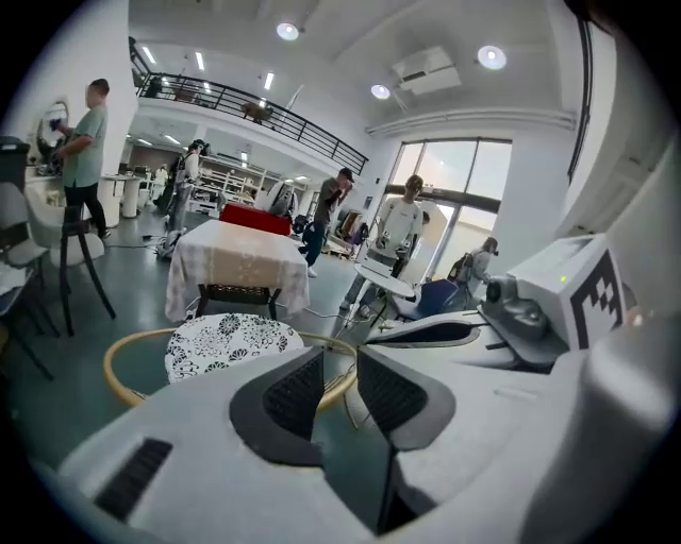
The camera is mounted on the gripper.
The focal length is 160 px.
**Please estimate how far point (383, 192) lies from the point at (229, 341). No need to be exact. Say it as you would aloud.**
Five hundred forty-nine centimetres

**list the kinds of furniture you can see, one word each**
table, chair

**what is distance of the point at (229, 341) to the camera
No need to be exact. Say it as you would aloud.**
Forty-three centimetres

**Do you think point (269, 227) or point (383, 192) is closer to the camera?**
Point (269, 227)

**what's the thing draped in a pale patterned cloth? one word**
table

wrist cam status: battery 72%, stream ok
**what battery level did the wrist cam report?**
The wrist cam reported its battery at 72%.

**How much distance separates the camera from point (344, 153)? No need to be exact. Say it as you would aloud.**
Four hundred seventy-four centimetres

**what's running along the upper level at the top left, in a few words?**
black metal railing

